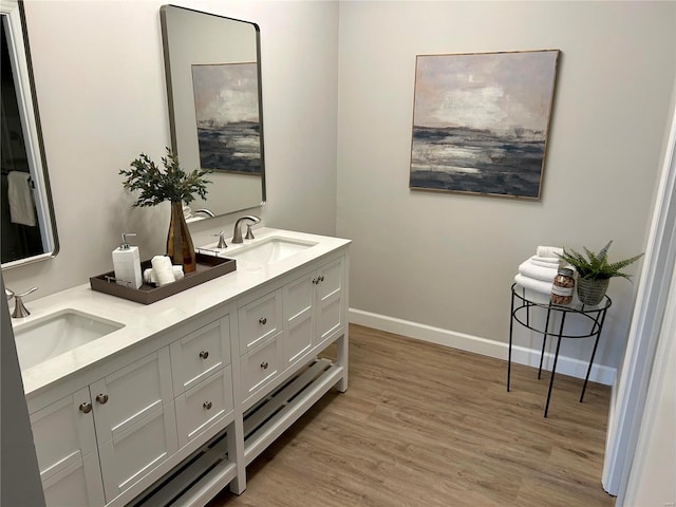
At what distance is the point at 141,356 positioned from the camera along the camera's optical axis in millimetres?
1444

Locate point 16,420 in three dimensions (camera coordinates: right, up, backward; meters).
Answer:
(-0.28, -0.15, -0.43)

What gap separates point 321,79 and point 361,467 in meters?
2.15

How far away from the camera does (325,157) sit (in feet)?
10.3

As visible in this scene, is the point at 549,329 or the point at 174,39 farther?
the point at 549,329

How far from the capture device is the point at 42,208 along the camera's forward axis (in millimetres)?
1637

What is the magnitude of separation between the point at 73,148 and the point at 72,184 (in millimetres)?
124

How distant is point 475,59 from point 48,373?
2.47 metres

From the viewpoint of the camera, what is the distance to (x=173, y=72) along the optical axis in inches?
79.8

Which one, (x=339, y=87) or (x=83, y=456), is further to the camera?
(x=339, y=87)

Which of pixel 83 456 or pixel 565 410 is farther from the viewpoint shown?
pixel 565 410

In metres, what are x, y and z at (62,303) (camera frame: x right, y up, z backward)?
(-0.93, -0.17, -1.66)

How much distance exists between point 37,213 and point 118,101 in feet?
1.69

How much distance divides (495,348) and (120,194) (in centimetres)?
230

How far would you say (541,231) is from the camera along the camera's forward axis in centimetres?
275

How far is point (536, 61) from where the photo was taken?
2.53 m

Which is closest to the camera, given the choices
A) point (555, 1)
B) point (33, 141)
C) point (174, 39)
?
point (33, 141)

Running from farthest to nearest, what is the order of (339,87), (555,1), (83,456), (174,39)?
(339,87) > (555,1) > (174,39) > (83,456)

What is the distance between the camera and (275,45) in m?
2.56

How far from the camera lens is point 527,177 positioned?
269 centimetres

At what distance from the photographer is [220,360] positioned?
1.77m

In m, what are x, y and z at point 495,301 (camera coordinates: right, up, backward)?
(0.96, -0.29, -2.98)

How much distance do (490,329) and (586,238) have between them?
2.59ft
